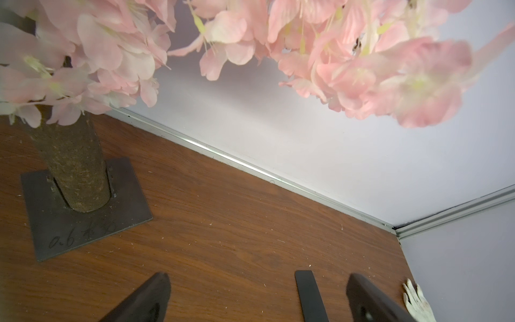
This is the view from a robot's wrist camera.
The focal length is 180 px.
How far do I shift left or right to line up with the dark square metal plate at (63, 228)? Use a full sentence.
With respect to the gripper tips, the lateral displacement of the dark square metal plate at (63, 228) is 0.290 meters left.
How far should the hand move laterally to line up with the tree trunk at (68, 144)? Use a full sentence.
The lateral move that lines the hand up with the tree trunk at (68, 144) is 0.192 meters left.
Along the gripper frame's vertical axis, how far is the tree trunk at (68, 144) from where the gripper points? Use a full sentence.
In the end effector frame, the vertical misalignment between the approach axis and the tree trunk at (68, 144) is 0.027 meters up.
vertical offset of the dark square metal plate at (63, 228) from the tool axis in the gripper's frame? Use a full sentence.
For the arm to point straight at the dark square metal plate at (63, 228), its up/down shift in the gripper frame is 0.106 meters down.
